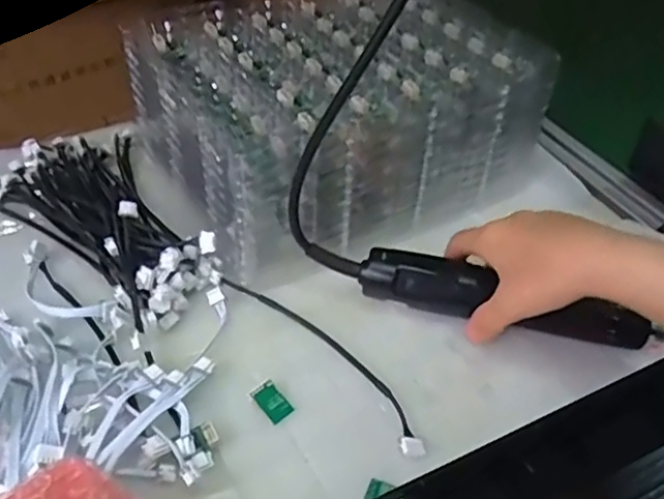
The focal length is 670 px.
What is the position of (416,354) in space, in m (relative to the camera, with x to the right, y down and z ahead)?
(0.057, 0.072, 0.452)

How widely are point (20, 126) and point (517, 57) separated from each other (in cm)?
119.5

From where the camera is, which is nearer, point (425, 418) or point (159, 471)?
point (159, 471)

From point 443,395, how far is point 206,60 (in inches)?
12.01

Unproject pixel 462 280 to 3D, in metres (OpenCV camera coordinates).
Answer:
(0.090, 0.021, 0.462)

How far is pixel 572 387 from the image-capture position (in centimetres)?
44.4

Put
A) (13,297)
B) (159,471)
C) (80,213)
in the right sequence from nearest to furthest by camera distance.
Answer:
(159,471)
(13,297)
(80,213)

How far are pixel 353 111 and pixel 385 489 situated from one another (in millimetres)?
251

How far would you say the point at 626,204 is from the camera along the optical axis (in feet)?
1.998

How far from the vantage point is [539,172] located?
60.4cm

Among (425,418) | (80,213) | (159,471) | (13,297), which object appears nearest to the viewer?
(159,471)

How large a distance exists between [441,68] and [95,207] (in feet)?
0.928

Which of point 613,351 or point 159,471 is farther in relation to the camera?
point 613,351

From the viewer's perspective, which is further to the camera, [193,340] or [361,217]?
[361,217]

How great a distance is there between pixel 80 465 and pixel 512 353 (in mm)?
283

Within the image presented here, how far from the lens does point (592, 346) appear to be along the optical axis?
18.12 inches

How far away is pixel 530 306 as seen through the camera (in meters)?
0.413

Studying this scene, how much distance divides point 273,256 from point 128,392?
0.513ft

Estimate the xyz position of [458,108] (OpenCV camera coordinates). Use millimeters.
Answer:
(97, -108, 518)

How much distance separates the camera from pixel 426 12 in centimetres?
58.1

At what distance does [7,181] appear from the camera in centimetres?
53.9

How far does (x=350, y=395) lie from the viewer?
1.382ft

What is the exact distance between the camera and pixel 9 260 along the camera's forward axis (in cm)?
47.9
